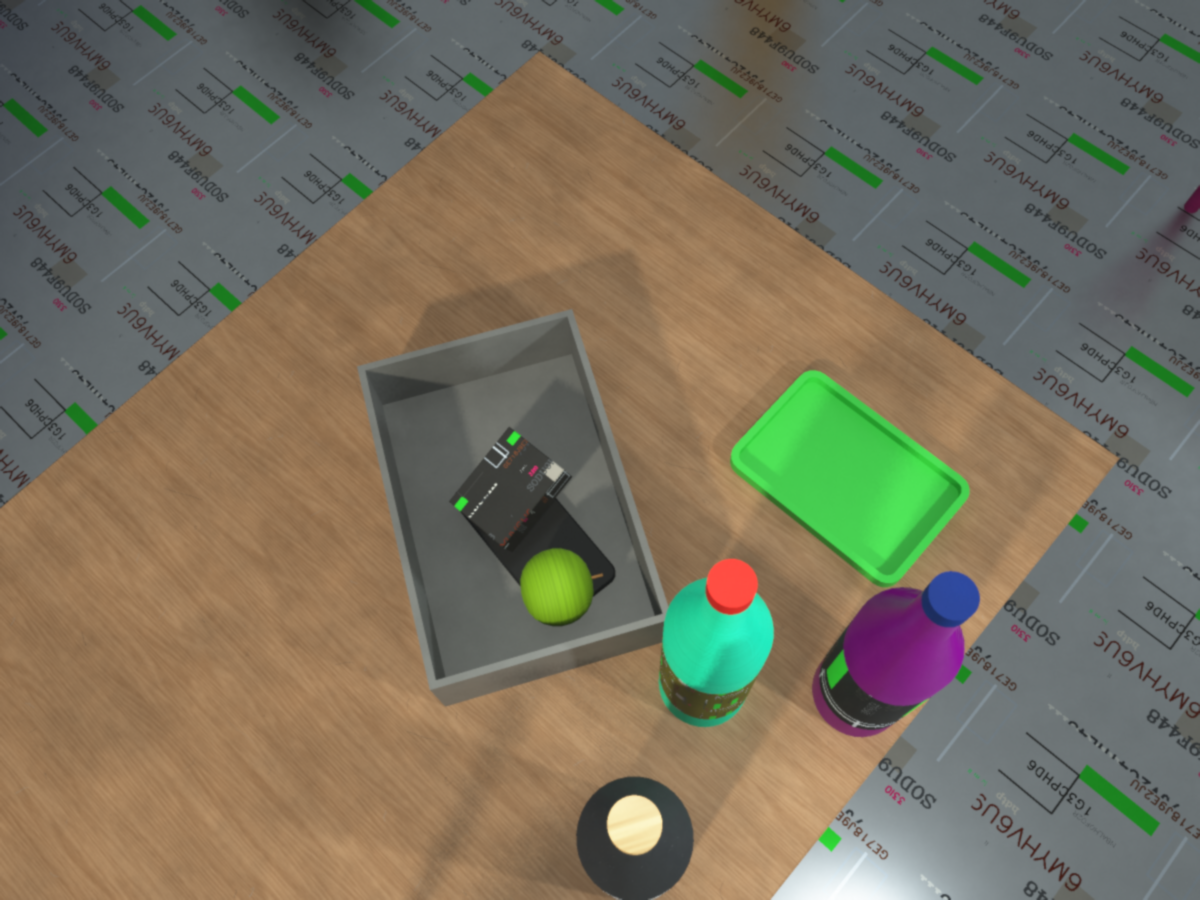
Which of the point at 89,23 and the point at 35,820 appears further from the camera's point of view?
the point at 89,23

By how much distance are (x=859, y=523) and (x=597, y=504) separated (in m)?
0.236

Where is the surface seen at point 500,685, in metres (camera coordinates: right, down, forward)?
(-0.084, 0.198, 0.903)

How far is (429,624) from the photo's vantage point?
2.991ft

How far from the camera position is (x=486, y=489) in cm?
94.3

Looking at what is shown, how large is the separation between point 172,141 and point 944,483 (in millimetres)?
1922

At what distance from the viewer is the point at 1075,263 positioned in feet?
6.904

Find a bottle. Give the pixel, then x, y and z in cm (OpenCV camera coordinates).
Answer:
(634, 838), at (1.9, 21.2, 58.6)

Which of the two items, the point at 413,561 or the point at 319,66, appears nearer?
the point at 413,561

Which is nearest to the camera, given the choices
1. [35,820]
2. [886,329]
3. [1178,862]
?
[35,820]

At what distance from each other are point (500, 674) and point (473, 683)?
0.023 metres

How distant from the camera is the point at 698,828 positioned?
87.1 cm

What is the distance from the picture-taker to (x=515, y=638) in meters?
0.934

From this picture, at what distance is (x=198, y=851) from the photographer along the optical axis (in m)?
0.876

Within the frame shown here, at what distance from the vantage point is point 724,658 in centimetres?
71.1

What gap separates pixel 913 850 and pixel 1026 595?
0.475 metres

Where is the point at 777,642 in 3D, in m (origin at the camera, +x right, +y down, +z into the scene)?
(0.153, 0.166, 0.928)

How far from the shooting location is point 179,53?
2.386 meters
